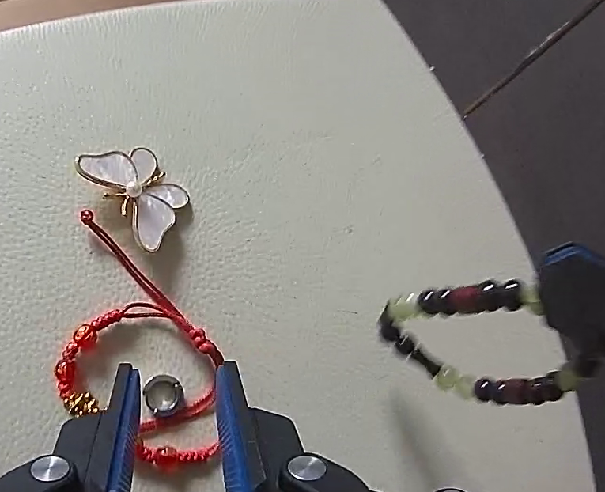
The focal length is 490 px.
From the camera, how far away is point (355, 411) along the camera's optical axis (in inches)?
6.79

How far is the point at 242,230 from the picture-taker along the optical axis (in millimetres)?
175

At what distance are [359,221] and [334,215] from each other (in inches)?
0.46

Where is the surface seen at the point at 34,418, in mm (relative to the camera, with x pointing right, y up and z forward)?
(-77, -53, 122)

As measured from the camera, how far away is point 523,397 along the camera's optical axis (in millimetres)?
126

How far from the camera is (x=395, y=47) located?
25.2 centimetres

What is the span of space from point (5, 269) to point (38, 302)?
15 mm

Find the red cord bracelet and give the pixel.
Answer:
(142,381)

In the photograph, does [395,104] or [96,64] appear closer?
[96,64]

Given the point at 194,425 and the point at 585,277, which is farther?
the point at 194,425

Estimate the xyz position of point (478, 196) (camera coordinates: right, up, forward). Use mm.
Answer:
(92, 25, 239)

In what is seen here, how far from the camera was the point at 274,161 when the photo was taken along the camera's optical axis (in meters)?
0.19

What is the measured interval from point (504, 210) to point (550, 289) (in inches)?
5.98

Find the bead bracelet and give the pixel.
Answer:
(474, 338)

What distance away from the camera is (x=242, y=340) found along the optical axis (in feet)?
0.53

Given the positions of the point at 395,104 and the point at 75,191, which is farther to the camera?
the point at 395,104

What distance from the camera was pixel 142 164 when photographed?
0.16 m

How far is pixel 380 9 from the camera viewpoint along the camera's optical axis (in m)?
0.26

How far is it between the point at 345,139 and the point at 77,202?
11.7cm
